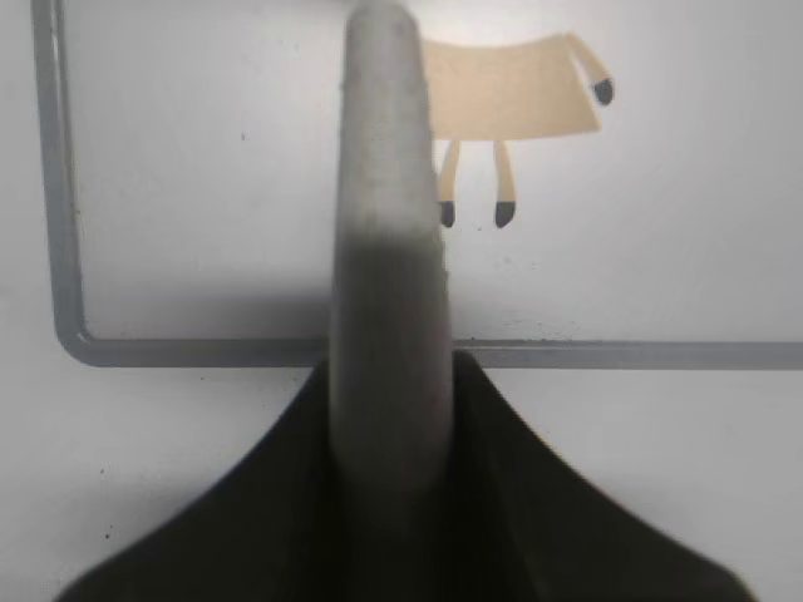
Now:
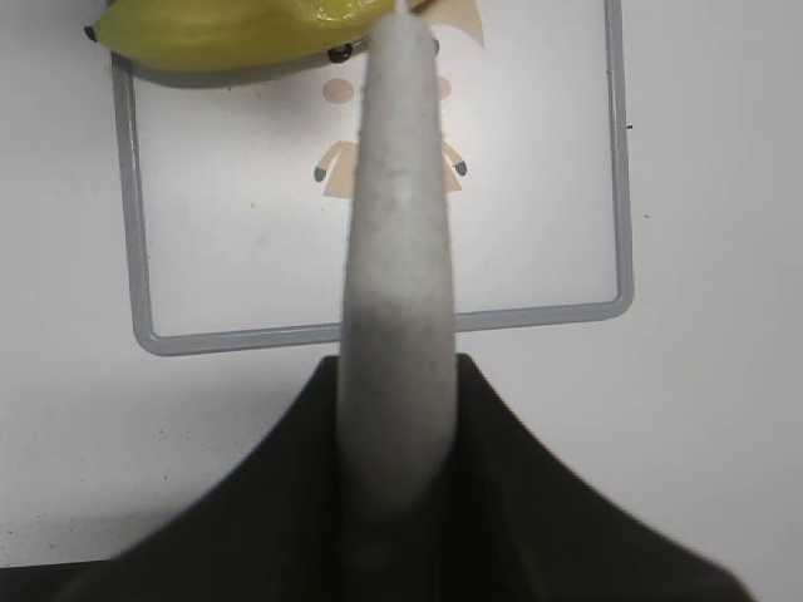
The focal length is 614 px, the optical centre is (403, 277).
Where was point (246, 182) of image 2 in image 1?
[232, 97]
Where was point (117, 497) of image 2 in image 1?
[38, 562]
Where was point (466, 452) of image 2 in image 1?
on the gripper
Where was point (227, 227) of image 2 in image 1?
[200, 171]
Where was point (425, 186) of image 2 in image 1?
moved
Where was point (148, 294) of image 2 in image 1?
[77, 271]
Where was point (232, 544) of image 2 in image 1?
on the gripper
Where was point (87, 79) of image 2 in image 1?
out of view
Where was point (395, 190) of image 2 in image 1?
moved
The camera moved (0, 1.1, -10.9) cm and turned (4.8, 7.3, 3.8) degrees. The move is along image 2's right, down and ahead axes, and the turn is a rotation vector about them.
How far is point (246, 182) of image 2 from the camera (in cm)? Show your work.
In image 1: (232, 97)
Lens distortion: small
Without the rotation = (232, 97) rotated by (-4.8, -7.3, -3.8) degrees = (138, 159)
Shift in x = 138 − 246 = -108 px
Pixels from centre = 138 − 403 = -265 px
Depth = (focal length × move right − pixels from centre × move ahead) ÷ shift = (614 × 0 − (-265) × (-10.9)) ÷ (-108) = (0 − 2888.5) ÷ (-108) = -2888.5 ÷ (-108) = 26.7 cm
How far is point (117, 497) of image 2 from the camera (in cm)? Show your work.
In image 1: (38, 562)
Lens distortion: small
Without the rotation = (38, 562) rotated by (-4.8, -7.3, -3.8) degrees = (-74, 688)
Shift in x = -74 − 117 = -191 px
Pixels from centre = -74 − 403 = -477 px
Depth = (focal length × move right − pixels from centre × move ahead) ÷ shift = (614 × 0 − (-477) × (-10.9)) ÷ (-191) = (0 − 5199.3) ÷ (-191) = -5199.3 ÷ (-191) = 27.2 cm
